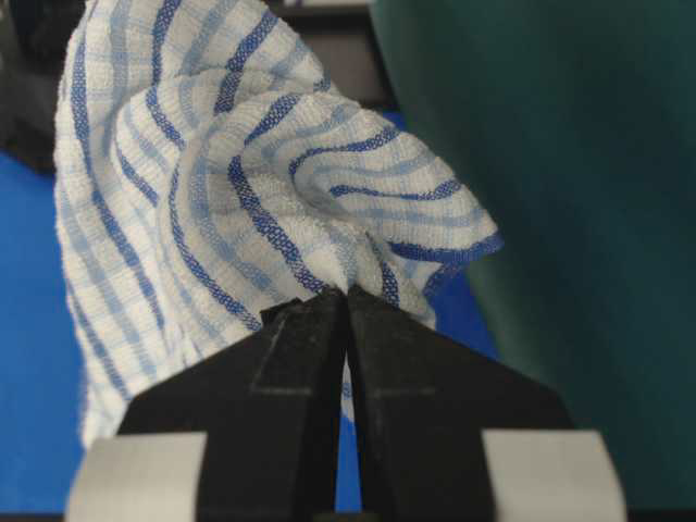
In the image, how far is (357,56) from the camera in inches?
27.93

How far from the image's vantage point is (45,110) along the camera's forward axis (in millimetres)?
562

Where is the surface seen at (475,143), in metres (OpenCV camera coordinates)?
(0.107, -0.104, 0.572)

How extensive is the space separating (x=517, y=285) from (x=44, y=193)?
1.268ft

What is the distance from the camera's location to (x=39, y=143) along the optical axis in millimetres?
575

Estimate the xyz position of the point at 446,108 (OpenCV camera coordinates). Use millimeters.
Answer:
(88, -140, 608)

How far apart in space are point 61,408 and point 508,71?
1.308 feet

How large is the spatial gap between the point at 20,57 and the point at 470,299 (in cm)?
40.9

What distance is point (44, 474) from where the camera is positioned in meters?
0.466

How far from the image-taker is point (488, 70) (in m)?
0.539

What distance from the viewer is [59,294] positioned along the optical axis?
1.748 ft

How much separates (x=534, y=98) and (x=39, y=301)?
0.389 meters

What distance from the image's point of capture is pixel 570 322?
1.615 ft

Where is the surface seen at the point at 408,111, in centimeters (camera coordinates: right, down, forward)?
(6.2, -15.2, 67.4)

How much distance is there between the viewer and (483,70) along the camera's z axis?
1.791ft

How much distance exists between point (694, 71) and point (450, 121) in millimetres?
257

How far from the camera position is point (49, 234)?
557mm
